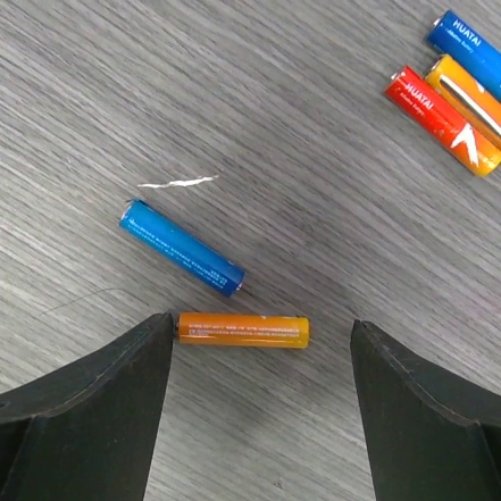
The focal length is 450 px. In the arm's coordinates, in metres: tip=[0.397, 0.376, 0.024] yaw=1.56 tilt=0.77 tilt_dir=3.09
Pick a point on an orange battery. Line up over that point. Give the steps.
Orange battery: pixel (450, 80)
Spot straight below the gripper: (260, 325)
Offset right in the picture: about 0.057 m
Offset up in the picture: about 0.079 m
Picture right, in the arm's axes = (cos(yaw), sin(yaw)) = (cos(1.56), sin(1.56)) = (0.011, 1.000)
Picture up, in the arm's axes = (-sin(yaw), cos(yaw)) = (-1.000, 0.011)
Move = offset right * picture right + offset up * picture up = 0.057 * (0.011, 1.000) + 0.079 * (-1.000, 0.011) = (-0.078, 0.058) m
Target = tip + move = (0.397, 0.376) + (-0.078, 0.058) = (0.319, 0.434) m
Distance to move = sqrt((-0.078)^2 + 0.058^2) = 0.097 m
Lined up before moving (within 0.02 m)? 0.097 >= 0.02, so no
